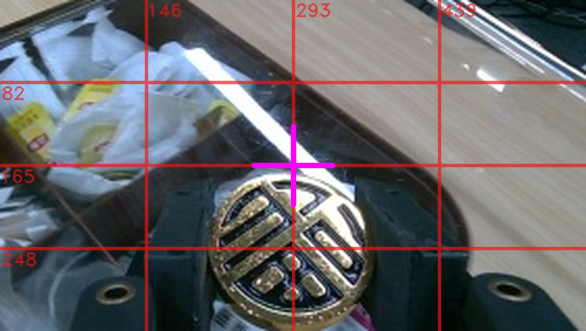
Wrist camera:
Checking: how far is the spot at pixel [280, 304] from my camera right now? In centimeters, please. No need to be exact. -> The depth is 8 cm.
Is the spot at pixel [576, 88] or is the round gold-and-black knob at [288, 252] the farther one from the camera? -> The farther one is the spot at pixel [576, 88].
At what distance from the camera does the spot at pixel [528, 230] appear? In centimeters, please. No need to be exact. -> 28 cm, roughly.
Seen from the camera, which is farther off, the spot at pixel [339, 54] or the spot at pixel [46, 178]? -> The spot at pixel [339, 54] is further.
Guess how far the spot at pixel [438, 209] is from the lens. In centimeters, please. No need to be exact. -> About 20 cm from the camera.
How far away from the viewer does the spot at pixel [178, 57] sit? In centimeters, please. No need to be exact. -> Roughly 25 cm.
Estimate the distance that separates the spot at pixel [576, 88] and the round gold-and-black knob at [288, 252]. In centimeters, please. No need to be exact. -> Straight line: 37 cm.
